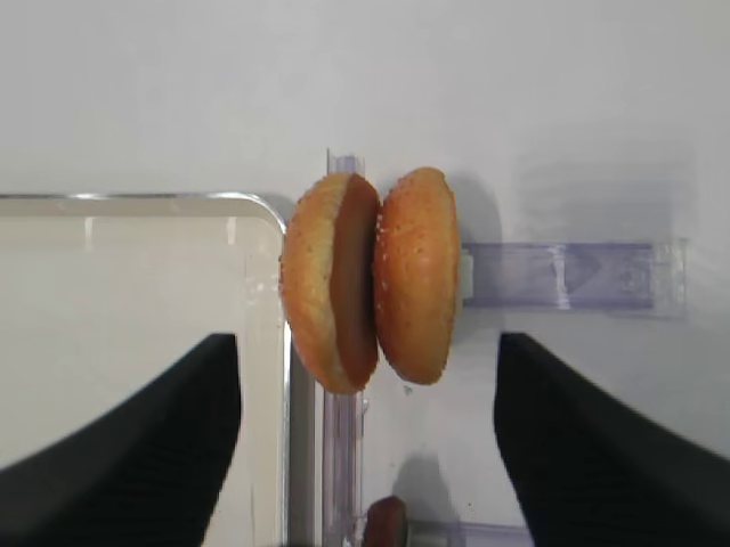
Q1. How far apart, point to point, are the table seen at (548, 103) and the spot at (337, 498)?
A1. ~0.240 metres

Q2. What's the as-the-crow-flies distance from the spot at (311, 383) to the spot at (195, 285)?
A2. Roughly 0.087 metres.

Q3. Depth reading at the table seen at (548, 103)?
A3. The table seen at (548, 103) sits about 0.291 metres away.

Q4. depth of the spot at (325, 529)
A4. Roughly 0.308 metres.

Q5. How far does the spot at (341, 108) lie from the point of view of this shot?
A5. Looks like 0.309 metres.

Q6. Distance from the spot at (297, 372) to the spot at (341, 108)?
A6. My estimate is 0.147 metres.

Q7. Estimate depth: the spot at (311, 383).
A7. It's about 0.310 metres away.

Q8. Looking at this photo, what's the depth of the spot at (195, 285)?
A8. It's roughly 0.321 metres from the lens.

